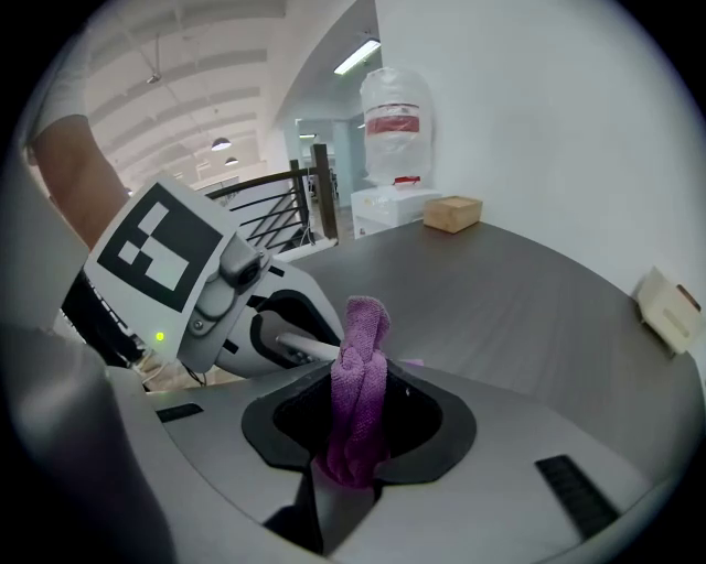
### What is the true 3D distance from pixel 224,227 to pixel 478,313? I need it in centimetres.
29.5 centimetres

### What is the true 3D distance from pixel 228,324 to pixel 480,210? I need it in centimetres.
73.6 centimetres

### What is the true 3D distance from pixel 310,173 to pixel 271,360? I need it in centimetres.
196.8 centimetres

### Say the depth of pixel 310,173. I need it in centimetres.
158.6 centimetres

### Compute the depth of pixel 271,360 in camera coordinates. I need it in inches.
4.4 inches

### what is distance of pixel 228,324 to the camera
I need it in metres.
0.094 metres

